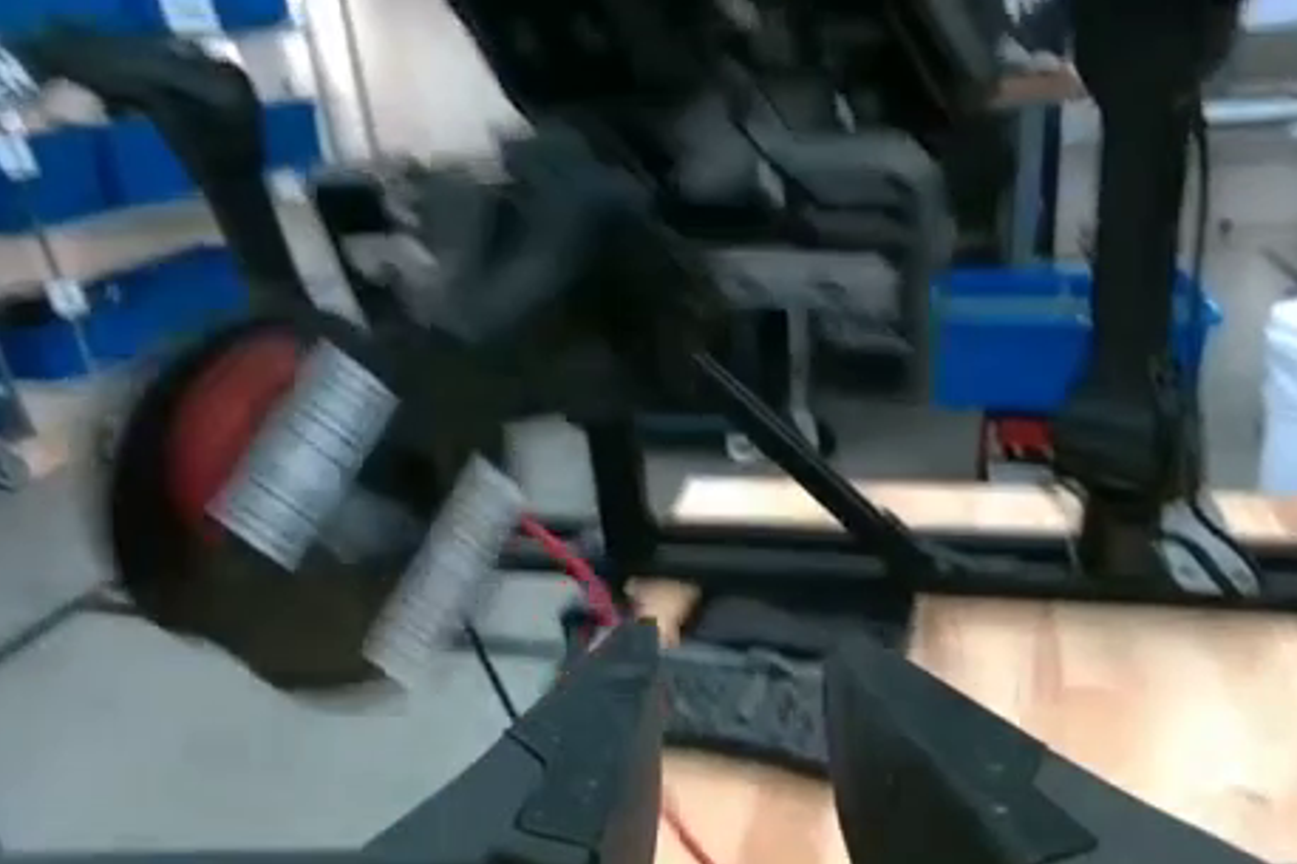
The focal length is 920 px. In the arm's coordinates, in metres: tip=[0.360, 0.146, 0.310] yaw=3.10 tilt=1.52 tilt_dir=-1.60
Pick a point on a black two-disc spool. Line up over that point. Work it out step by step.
Black two-disc spool: pixel (290, 616)
Spot straight below the gripper: below the picture
Gap right in the picture: about -0.070 m
Gap up in the picture: about 0.031 m
Picture right, in the arm's axes = (cos(yaw), sin(yaw)) = (cos(3.10), sin(3.10)) = (-0.999, 0.042)
Picture up, in the arm's axes = (-sin(yaw), cos(yaw)) = (-0.042, -0.999)
Move = gap right * picture right + gap up * picture up = -0.070 * (-0.999, 0.042) + 0.031 * (-0.042, -0.999) = (0.069, -0.034) m
Target = tip + move = (0.360, 0.146) + (0.069, -0.034) = (0.429, 0.112) m
Distance to move = sqrt(0.069^2 + (-0.034)^2) = 0.077 m
Lined up already (within 0.02 m)? 0.077 >= 0.02, so no
